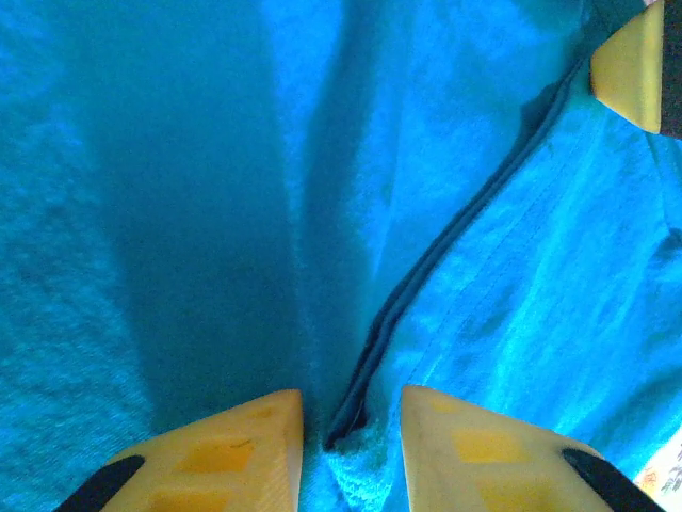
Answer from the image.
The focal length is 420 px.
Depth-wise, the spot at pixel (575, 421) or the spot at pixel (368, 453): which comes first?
the spot at pixel (368, 453)
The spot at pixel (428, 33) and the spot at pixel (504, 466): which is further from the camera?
the spot at pixel (428, 33)
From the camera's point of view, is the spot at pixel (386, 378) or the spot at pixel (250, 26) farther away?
the spot at pixel (386, 378)
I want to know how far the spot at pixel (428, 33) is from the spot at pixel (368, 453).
105 mm
